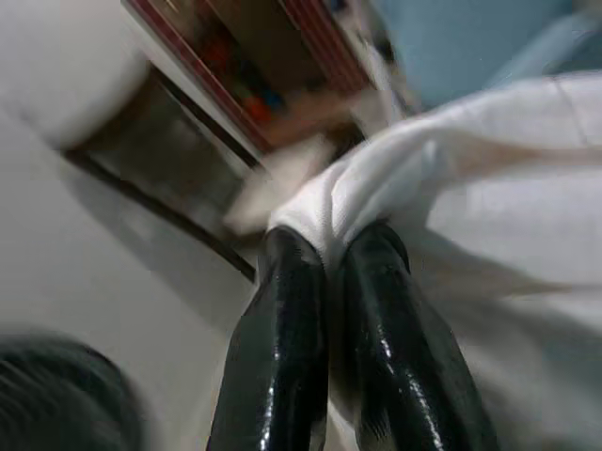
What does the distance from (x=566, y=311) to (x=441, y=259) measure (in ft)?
0.107

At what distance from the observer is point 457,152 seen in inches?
4.01

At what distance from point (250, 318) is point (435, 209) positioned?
6.0 cm

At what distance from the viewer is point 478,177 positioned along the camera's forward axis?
10.5 centimetres

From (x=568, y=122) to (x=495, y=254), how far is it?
0.132 feet

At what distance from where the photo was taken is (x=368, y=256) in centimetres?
7.5

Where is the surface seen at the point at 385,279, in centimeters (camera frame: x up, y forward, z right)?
(-1.0, 6.9, 1.5)

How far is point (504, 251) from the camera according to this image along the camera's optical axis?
10.2 centimetres

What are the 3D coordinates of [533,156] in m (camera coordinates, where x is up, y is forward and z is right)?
(0.019, 0.103, 0.063)

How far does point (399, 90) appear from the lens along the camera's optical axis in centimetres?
88.8

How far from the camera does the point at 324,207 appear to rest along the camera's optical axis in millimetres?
85

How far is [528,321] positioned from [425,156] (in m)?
0.050

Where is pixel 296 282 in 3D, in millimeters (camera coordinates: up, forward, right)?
(-10, 67, -1)

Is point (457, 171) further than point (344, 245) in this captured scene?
Yes

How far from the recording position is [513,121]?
10.2 centimetres

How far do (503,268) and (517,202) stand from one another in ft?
0.060

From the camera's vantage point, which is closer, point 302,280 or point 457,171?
point 302,280

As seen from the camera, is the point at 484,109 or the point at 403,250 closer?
the point at 403,250

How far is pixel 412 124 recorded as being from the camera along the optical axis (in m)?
0.101

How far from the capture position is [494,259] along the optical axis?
102mm

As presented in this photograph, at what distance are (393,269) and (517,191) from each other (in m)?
0.055
